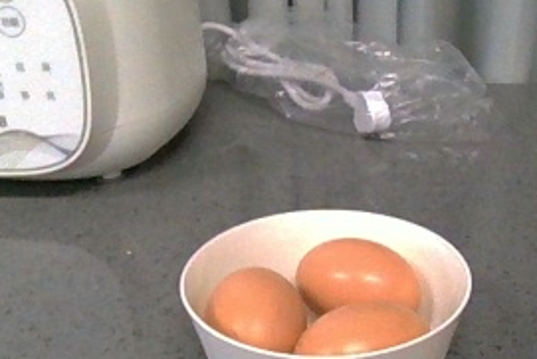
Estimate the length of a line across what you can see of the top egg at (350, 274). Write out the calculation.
Physical span ≈ 5.5 cm
Endpoints: (296, 276), (416, 273)
Span in the image = √((416 − 296)² + (276 − 273)²) = 120 px
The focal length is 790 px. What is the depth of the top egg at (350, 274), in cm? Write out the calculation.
Depth = focal length × physical span ÷ span in the image = 790 × 5.5 ÷ 120 = 36.2 cm
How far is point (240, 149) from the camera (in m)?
0.59
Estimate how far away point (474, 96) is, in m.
0.61
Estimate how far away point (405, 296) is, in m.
0.34
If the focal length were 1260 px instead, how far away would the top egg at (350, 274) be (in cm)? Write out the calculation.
Depth = focal length × physical span ÷ span in the image = 1260 × 5.5 ÷ 120 = 57.8 cm
